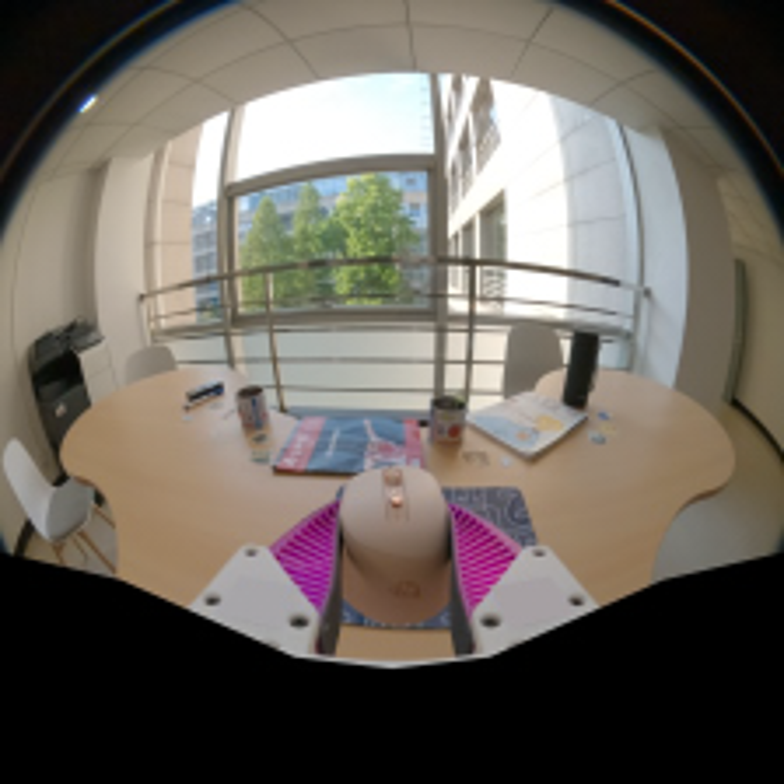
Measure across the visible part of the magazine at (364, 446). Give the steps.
True size: about 27.8 cm
Opposite edges: (285, 446), (421, 446)
Size in pixels = 421 - 285 = 136 px
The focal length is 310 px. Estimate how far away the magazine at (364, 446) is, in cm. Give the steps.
Distance = focal length * true size / size in pixels = 310 * 27.8 / 136 = 63.4 cm
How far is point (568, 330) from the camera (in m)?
1.91
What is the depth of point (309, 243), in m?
1.84
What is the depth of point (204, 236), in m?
2.01
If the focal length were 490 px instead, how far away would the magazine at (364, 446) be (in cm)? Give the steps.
Distance = focal length * true size / size in pixels = 490 * 27.8 / 136 = 100.2 cm
